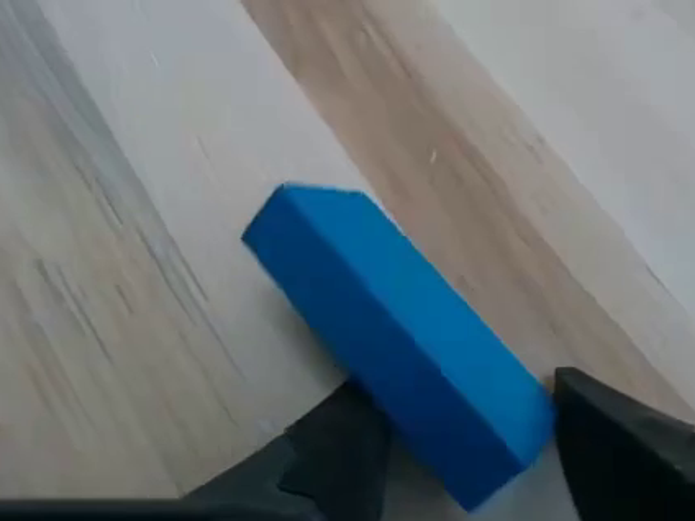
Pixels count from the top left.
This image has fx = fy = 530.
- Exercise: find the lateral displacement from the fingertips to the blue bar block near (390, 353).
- 1.5 centimeters to the left
